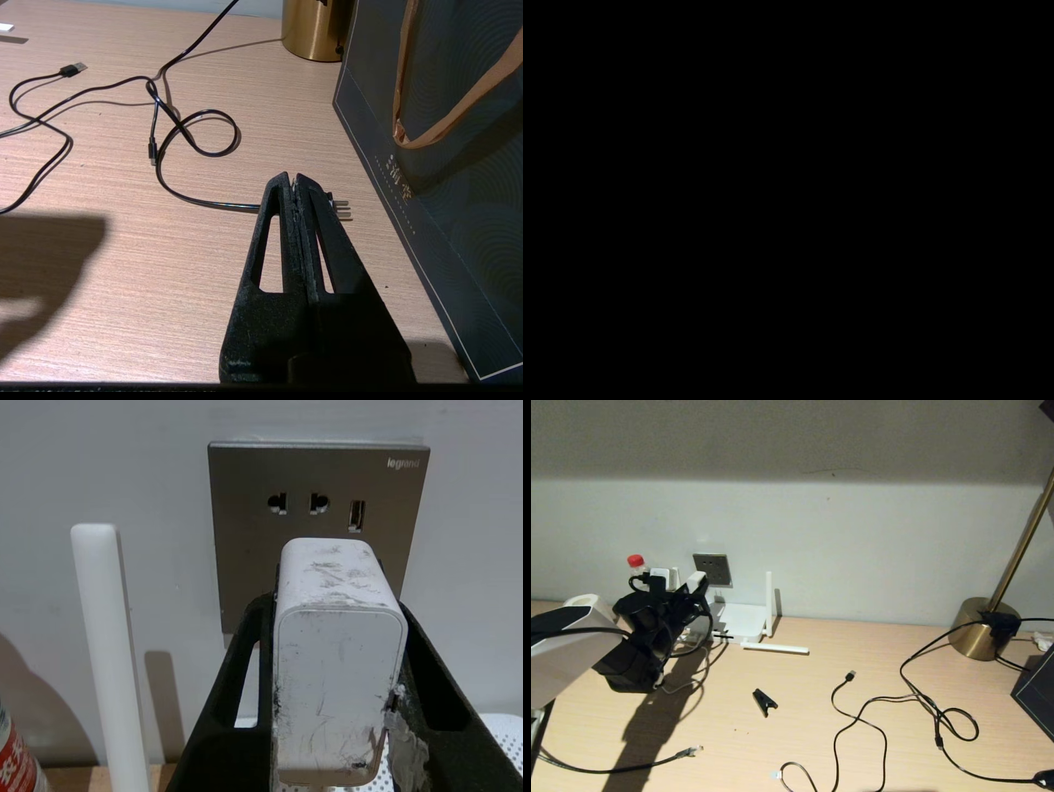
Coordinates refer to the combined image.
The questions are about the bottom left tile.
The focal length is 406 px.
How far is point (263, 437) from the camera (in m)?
0.17
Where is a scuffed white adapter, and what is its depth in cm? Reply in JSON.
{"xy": [338, 661], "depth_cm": 9.2}
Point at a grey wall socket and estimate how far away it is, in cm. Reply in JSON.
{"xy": [318, 512], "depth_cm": 17.4}
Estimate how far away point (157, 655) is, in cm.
21.7
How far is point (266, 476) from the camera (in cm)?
16.4
